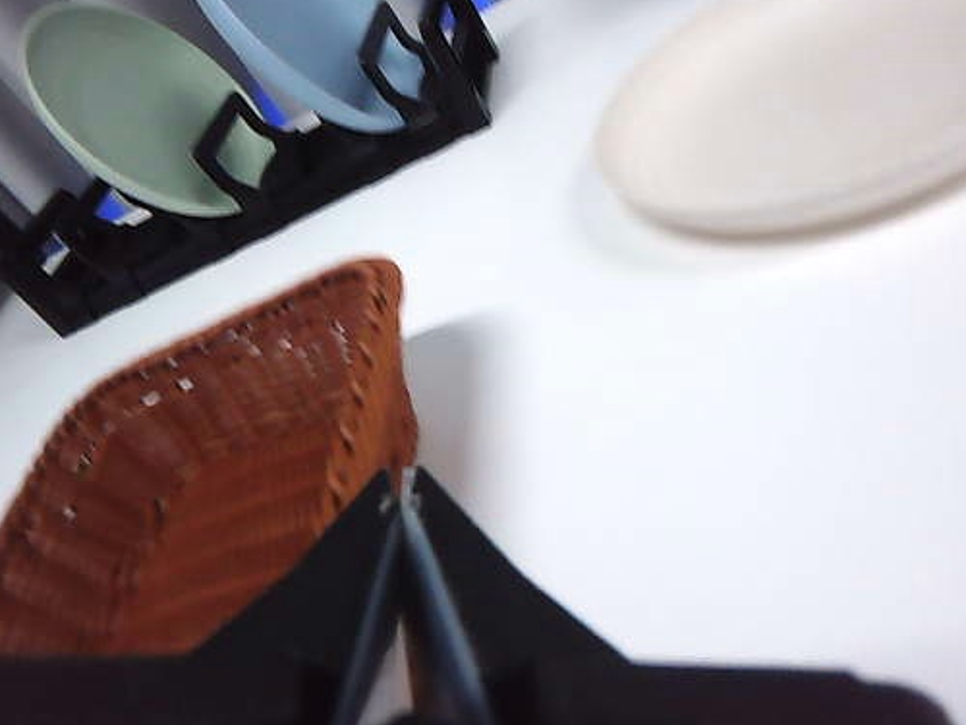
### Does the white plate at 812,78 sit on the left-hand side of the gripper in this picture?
no

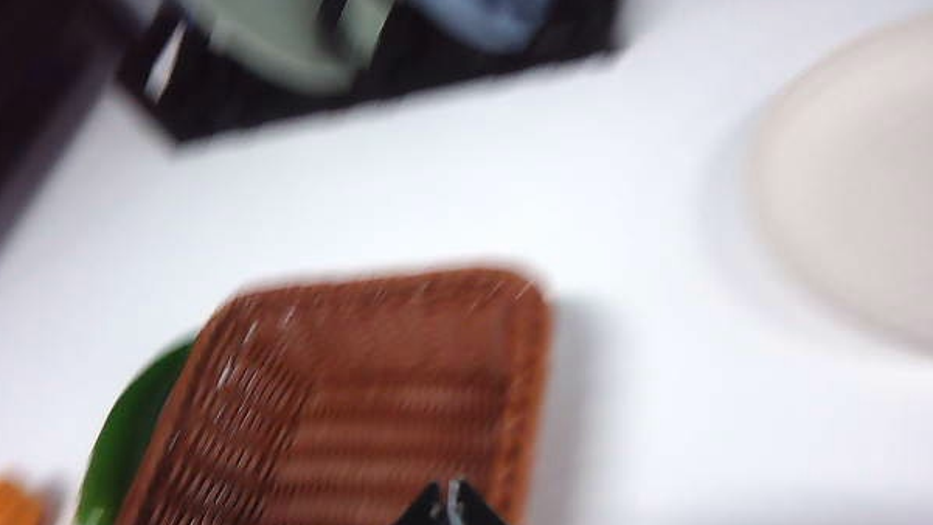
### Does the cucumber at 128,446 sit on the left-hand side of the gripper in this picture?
yes

